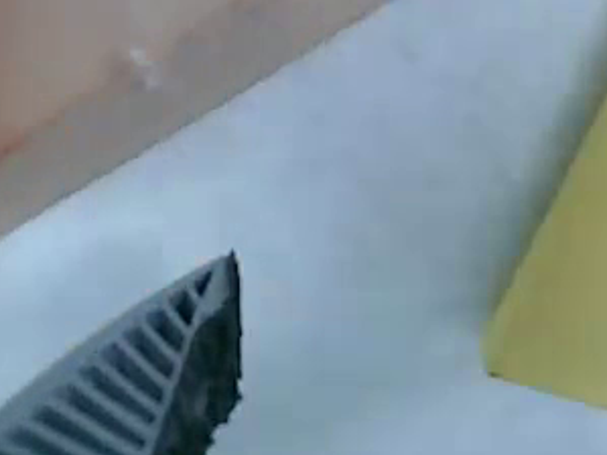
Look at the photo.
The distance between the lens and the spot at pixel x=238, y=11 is 5 inches.
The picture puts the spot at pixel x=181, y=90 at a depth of 5 inches.
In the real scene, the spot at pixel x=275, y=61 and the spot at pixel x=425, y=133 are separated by 1 inch, point to point.
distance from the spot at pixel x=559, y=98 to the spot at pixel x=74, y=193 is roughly 3 inches
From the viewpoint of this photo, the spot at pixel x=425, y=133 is 5 inches away.
